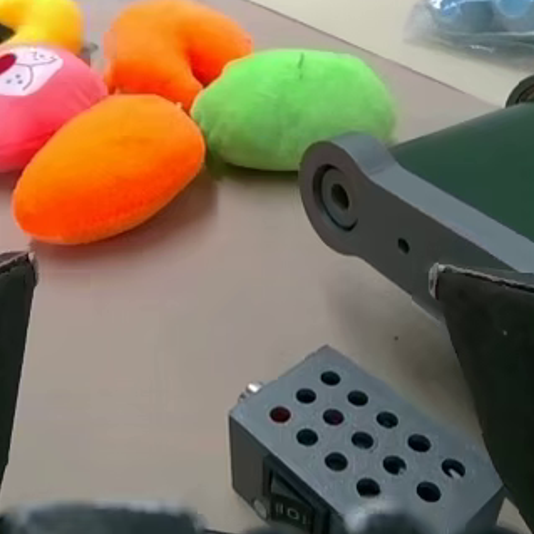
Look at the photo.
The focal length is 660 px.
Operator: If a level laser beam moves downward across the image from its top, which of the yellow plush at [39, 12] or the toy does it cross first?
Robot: The yellow plush
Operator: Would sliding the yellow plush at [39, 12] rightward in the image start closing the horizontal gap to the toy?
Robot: Yes
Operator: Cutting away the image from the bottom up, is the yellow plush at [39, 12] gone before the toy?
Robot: No
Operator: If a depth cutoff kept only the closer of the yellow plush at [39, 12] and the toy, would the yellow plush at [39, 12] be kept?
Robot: No
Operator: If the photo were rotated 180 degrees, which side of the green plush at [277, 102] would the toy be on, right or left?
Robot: Right
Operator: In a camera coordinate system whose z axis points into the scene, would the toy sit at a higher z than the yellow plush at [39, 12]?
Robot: No
